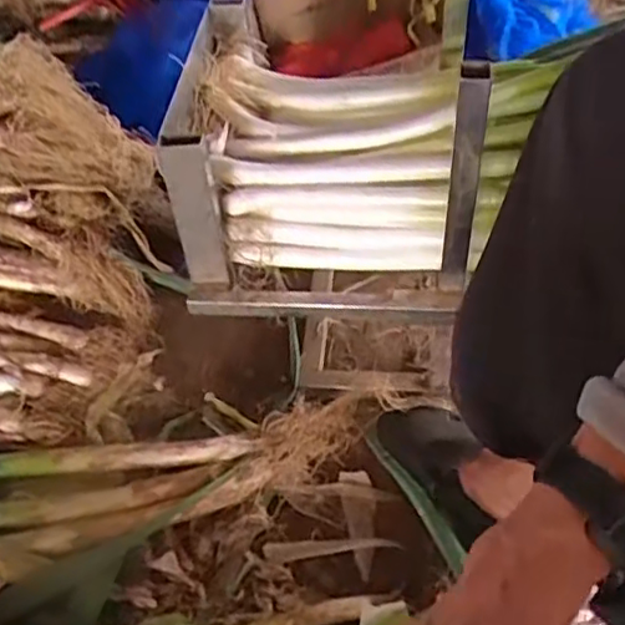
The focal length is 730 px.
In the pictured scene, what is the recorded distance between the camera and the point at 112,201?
100.1cm

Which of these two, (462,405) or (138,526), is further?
(138,526)

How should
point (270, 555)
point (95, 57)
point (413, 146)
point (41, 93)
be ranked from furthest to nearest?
point (95, 57)
point (41, 93)
point (270, 555)
point (413, 146)

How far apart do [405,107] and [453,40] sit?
0.178m

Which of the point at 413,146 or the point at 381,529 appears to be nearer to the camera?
the point at 413,146

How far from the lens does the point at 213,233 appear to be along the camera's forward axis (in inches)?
29.41

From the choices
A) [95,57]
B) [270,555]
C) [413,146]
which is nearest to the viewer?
[413,146]

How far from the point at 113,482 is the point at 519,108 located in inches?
24.05

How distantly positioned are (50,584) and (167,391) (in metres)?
0.262

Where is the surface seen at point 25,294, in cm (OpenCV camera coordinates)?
(-37.9, -2.4, 98.6)

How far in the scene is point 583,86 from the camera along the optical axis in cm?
46.7

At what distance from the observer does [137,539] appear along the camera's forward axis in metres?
0.810

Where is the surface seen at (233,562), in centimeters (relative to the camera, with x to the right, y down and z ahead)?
(-8.4, 26.7, 78.8)

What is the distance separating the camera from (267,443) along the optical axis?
79.9cm

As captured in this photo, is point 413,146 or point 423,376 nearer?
point 413,146

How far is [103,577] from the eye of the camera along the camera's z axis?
2.587ft

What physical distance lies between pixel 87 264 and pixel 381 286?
0.388 m

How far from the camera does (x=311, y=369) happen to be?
95.9 centimetres

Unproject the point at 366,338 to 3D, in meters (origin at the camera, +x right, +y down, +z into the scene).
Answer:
(0.075, 0.035, 1.013)

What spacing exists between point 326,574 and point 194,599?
5.50 inches

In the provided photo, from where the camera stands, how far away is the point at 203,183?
2.301 feet

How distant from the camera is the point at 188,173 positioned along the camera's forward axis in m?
0.684

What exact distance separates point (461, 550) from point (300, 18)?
0.962 meters
